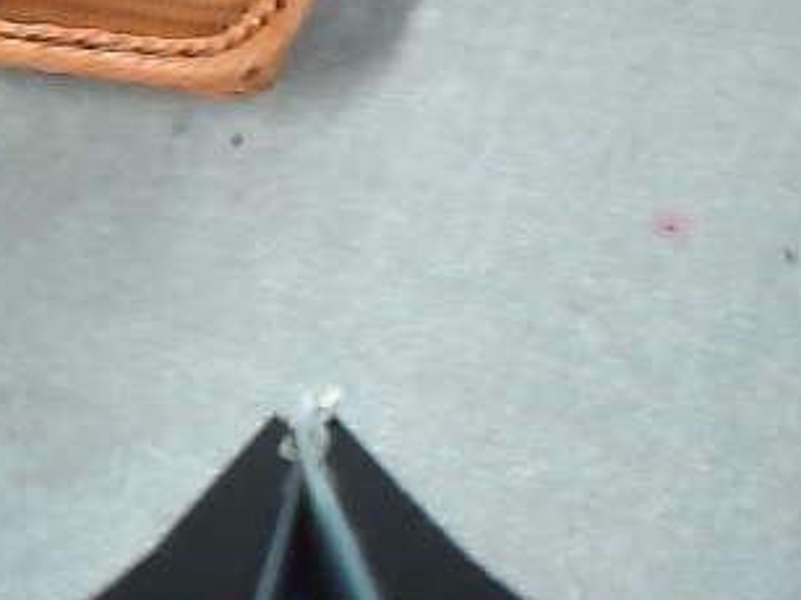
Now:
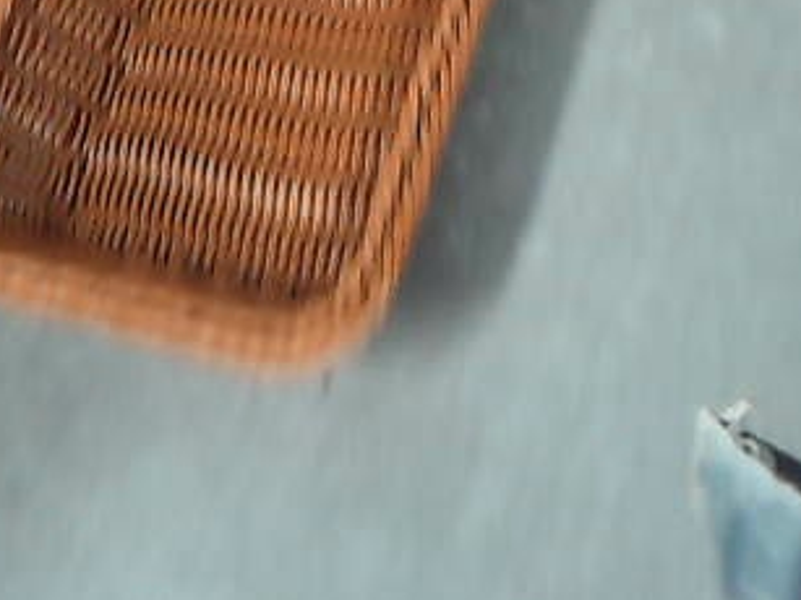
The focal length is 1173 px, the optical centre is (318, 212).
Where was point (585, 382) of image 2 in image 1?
[474, 117]
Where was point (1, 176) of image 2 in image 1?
out of view
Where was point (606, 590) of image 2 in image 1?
[499, 279]
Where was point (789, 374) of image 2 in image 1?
[649, 94]
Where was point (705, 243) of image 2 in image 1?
[574, 0]
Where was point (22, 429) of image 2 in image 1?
out of view
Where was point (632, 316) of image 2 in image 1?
[513, 62]
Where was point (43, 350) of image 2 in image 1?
out of view
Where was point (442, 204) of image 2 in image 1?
out of view
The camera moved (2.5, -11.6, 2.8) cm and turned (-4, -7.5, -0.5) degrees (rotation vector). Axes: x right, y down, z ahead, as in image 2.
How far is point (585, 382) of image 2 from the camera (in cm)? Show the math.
Match in image 1: (474, 117)
Lens distortion: small
With the camera's turn undone = (474, 117) rotated by (4, 7.5, 0.5) degrees = (637, 32)
Disparity in y = 32 - 382 = -350 px
Pixels from centre = 32 - 212 = -180 px
Depth = (focal length · move down - pixels from centre · move ahead) / disparity = (1173 · (-11.6) - (-180) · 2.8) / (-350) = (-13606.8 - (-504)) / (-350) = -13102.8 / (-350) = 37.4 cm
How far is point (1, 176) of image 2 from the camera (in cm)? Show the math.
Match in image 1: out of view, so can't triangulate
Depth by eye ≈ 44.2 cm
